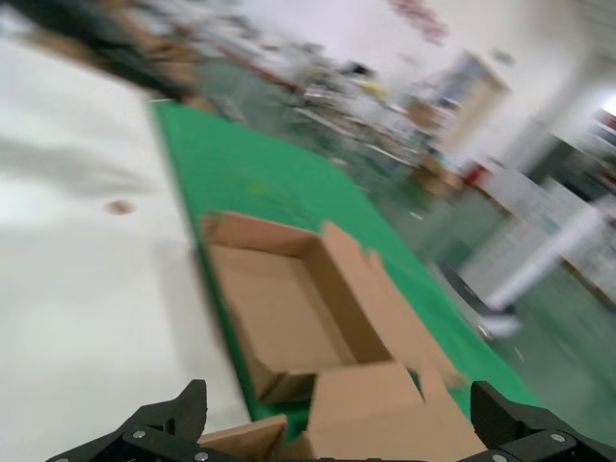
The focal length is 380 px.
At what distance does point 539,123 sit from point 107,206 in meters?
7.64

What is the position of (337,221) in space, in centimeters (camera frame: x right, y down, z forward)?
(6.0, -2.5, 83.7)

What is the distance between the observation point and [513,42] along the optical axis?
221.14 inches

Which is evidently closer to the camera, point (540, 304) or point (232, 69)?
point (540, 304)

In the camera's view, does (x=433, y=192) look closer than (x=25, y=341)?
No

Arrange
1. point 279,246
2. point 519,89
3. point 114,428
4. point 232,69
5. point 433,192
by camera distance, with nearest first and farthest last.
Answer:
point 114,428 < point 279,246 < point 232,69 < point 433,192 < point 519,89

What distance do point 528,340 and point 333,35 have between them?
421.9 centimetres

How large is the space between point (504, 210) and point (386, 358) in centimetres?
709.9

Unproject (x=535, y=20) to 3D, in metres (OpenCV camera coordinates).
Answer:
(3.323, -3.135, 5.493)

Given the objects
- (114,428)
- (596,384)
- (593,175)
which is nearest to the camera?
(114,428)

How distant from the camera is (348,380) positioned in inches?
14.84

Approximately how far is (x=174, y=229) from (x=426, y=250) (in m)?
3.31

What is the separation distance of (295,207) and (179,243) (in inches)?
12.41

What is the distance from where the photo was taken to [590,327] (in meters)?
4.37

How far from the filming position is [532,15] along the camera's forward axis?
5448 mm

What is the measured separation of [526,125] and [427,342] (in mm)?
7111

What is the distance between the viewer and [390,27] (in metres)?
5.05

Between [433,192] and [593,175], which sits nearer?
[593,175]

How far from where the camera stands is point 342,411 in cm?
35.6

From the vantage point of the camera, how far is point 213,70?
4428 mm

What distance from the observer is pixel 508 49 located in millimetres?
5661

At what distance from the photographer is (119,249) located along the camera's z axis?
0.44 meters

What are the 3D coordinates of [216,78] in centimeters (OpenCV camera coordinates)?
(-106.6, -175.6, 425.6)
